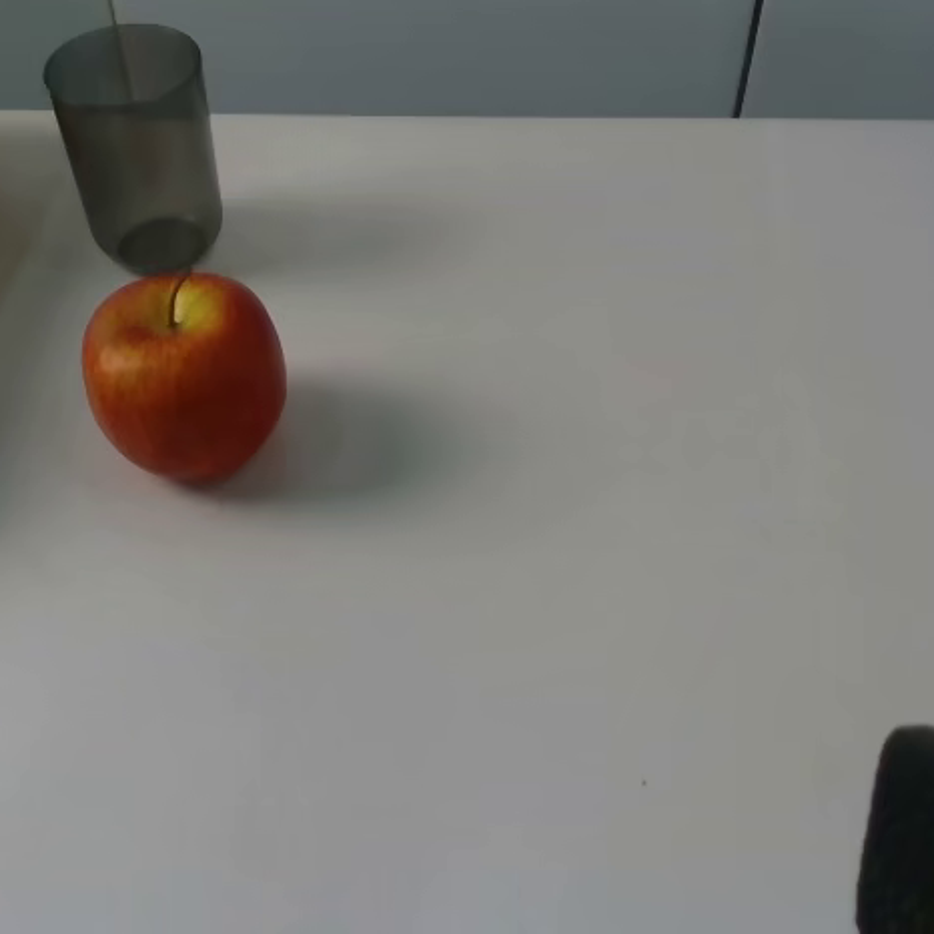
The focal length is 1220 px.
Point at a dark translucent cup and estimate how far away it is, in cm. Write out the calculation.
Location: (133, 149)
Edges: (71, 160), (209, 138)
Apparent span = √((209 − 71)² + (160 − 138)²) = 140 px
Actual span ≈ 6.2 cm
Distance from the camera = focal length × actual span ÷ apparent span = 1220 × 6.2 ÷ 140 = 54.0 cm
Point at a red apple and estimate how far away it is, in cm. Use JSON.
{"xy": [185, 373], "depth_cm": 45.0}
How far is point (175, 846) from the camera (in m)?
0.394
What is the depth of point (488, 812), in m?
0.397
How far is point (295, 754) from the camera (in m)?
0.413
